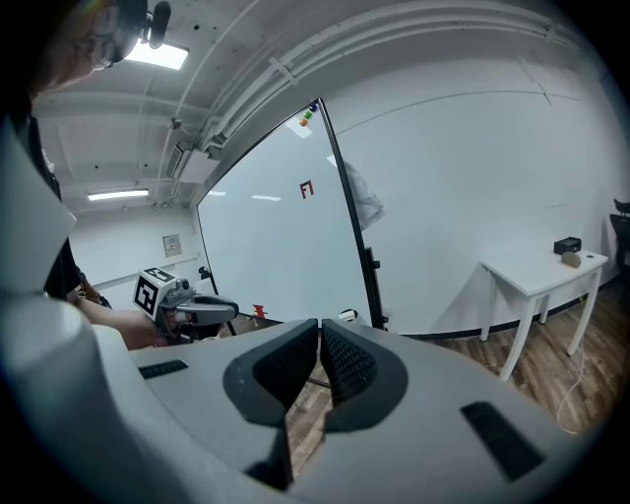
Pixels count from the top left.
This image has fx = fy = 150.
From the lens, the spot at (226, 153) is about 2.09 metres away.
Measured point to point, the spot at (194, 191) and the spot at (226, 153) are 1.82 metres apart.
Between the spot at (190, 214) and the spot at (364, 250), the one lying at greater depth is the spot at (190, 214).
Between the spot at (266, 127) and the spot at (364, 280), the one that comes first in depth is the spot at (364, 280).
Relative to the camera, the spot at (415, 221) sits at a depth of 1.08 metres.
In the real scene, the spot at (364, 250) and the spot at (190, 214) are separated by 4.96 metres, point to point.
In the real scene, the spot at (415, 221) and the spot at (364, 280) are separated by 0.95 metres, point to point.
